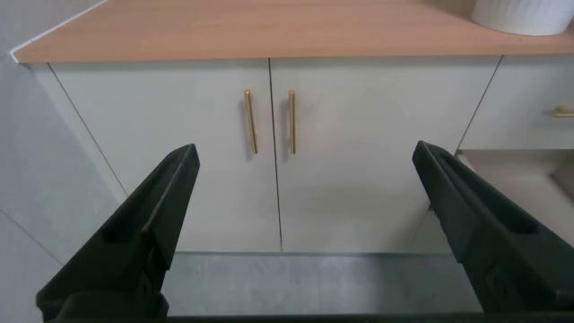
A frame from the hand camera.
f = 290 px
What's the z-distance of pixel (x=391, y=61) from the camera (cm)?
50.3 cm, roughly.
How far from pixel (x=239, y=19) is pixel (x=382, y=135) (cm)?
39.9 cm or so.
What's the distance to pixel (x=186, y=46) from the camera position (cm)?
It's roughly 49.7 cm from the lens.
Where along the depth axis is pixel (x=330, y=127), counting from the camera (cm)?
Looks like 60.8 cm.
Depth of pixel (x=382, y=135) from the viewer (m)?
Roughly 0.620 m from the viewpoint.
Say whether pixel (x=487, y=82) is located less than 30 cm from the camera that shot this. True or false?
false
